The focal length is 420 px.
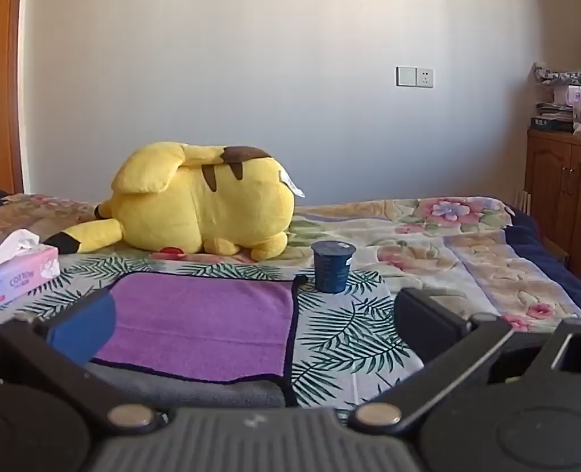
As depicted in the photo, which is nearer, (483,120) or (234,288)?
(234,288)

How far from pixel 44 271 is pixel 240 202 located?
0.388 m

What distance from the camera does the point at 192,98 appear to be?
1.750m

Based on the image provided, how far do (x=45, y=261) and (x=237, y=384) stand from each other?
0.401m

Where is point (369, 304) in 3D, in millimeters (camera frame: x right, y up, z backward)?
(114, -100, -601)

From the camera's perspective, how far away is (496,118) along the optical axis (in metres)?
1.703

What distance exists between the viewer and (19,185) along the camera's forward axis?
1813 mm

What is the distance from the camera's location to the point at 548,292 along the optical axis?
63.9 centimetres

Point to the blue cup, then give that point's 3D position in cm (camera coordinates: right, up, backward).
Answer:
(333, 267), at (6.3, -4.7, -62.2)

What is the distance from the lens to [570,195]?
54.71 inches

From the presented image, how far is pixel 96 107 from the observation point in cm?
176.9

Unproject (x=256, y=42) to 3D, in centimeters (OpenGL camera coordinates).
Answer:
(-13.8, 82.2, -166.5)

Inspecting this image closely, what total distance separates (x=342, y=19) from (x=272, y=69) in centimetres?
37.6

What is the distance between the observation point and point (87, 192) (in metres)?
1.902

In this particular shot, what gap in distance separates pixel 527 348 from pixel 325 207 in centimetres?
101.1

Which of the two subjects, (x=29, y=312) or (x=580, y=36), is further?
(x=580, y=36)

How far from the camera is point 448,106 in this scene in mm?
1706

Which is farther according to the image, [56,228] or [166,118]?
[166,118]
